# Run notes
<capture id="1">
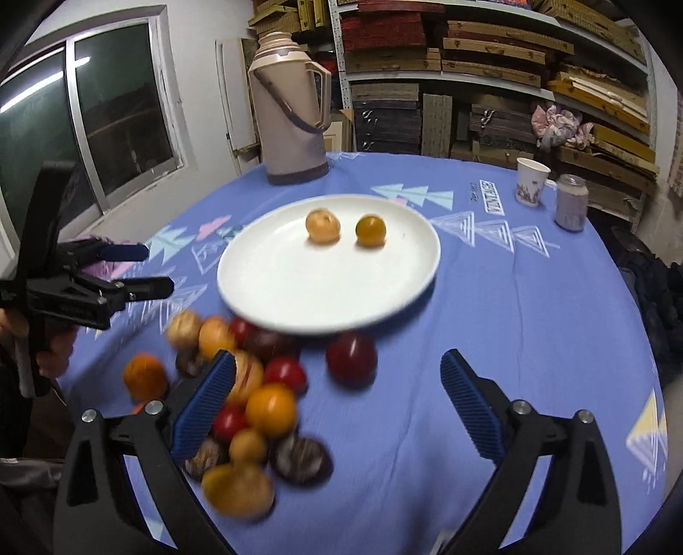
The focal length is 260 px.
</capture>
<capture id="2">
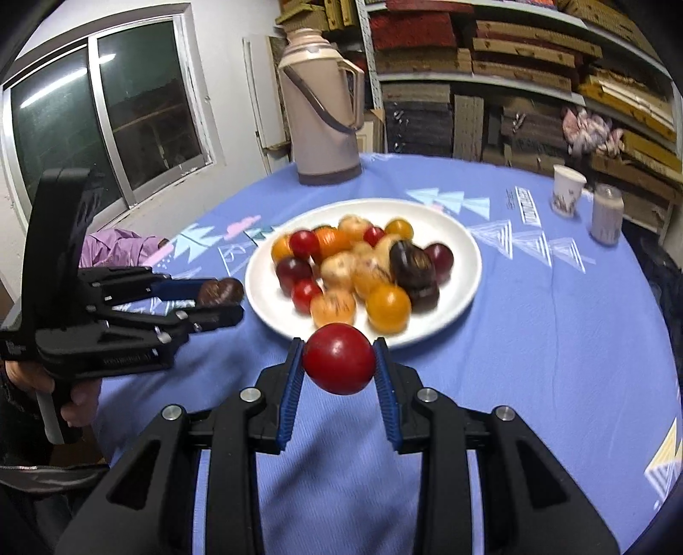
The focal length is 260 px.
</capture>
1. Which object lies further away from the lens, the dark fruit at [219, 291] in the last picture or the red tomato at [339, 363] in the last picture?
dark fruit
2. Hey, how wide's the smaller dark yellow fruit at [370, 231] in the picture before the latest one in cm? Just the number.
3.7
